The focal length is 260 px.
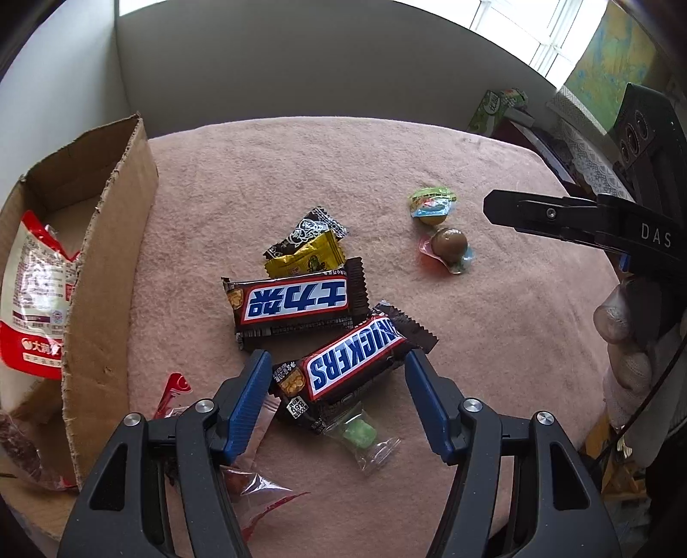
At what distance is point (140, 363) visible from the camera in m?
0.112

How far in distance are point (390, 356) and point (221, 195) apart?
0.161 metres

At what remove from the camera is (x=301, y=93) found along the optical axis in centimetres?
57.1

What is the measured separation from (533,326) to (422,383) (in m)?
0.154

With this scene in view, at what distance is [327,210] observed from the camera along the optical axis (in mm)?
186

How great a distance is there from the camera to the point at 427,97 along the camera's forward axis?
653 millimetres

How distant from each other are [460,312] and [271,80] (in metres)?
0.688

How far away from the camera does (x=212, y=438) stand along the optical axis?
63mm

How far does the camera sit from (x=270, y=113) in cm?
59.9

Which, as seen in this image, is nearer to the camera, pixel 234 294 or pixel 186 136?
pixel 234 294

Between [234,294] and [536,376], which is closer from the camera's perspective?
[234,294]

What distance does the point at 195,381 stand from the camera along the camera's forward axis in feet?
0.380

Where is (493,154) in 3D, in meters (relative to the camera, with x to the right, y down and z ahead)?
(0.226, -0.190, 0.302)

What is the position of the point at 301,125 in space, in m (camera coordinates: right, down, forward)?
(-0.038, -0.164, 0.236)

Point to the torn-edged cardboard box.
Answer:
(107,266)

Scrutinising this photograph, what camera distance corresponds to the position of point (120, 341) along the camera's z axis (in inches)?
4.02

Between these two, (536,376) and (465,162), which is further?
(465,162)

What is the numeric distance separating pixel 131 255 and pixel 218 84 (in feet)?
2.018
